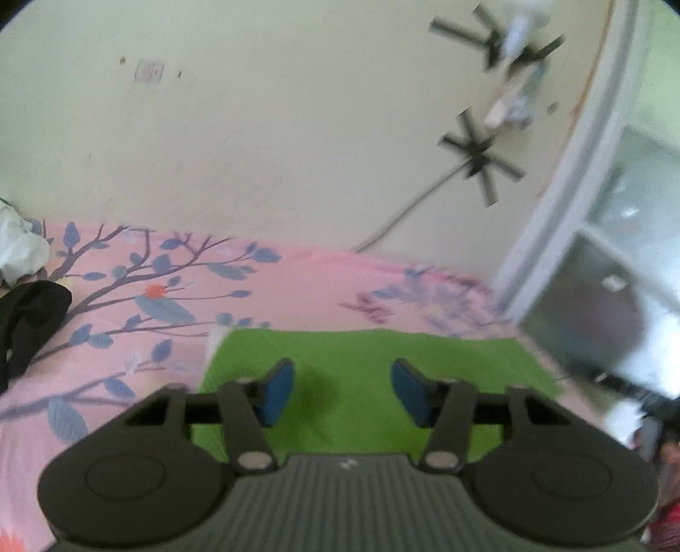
Input: What distance is the surface at column 523, row 168 from the camera at (cm)?
Output: 52.0 centimeters
Input: Camera distance of the surface at column 280, row 85 (cm)?
Output: 30.9 centimeters
Input: What's the z-distance of the surface at column 187, row 357 from the camera (cm)?
Output: 23.0 centimeters
Input: The surface at column 185, row 277 and the surface at column 536, row 414: which of them is farther from the lens?
Output: the surface at column 185, row 277
Input: How far off is the surface at column 402, row 161 from whoever took this picture (cm)?
Output: 42.9 centimeters
Input: Is the gap between the camera and the surface at column 449, row 245 smaller than 31 centimeters?
Output: no
Input: Checking: how far is the surface at column 536, row 414 from the surface at column 449, row 245 (cm)?
Output: 51.4 centimeters
